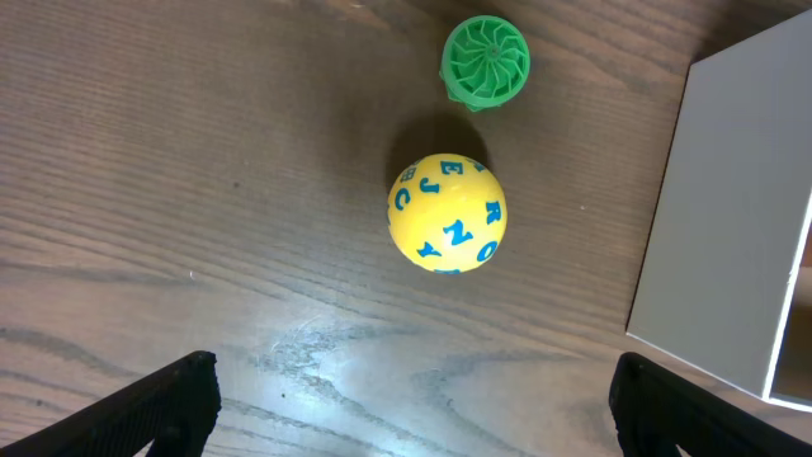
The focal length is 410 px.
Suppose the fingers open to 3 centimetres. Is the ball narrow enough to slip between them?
No.

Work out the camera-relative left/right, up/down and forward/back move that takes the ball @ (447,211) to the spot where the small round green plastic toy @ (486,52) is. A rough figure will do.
3 centimetres to the right, 9 centimetres up and 4 centimetres forward.

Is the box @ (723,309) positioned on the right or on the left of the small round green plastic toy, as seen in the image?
Right.

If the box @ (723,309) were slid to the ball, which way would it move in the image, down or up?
Up.

